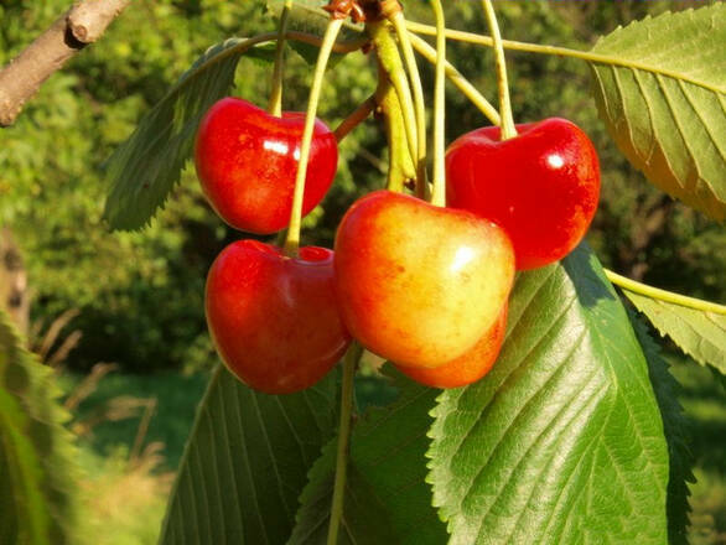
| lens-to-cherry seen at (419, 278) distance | 17.9 cm. |
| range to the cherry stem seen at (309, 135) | 20.3 cm. |
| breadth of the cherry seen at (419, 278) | 2.1 cm. |
